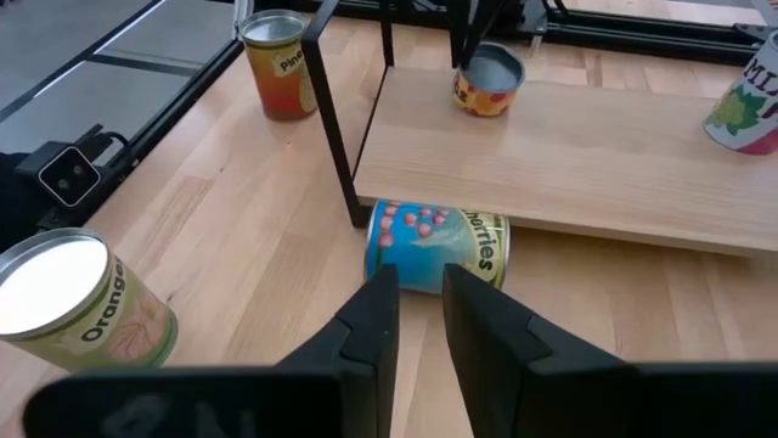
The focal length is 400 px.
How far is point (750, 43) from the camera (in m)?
0.540
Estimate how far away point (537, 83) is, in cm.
42.5
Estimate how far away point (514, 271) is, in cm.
33.5
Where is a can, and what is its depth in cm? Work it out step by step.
Location: (422, 236)
Edges: (368, 241), (508, 259)
Span in pixels = sqrt((508 - 368)^2 + (259 - 241)^2) = 141 px
Real span: about 9.8 cm
Distance from the camera = focal length * real span / span in pixels = 400 * 9.8 / 141 = 27.8 cm
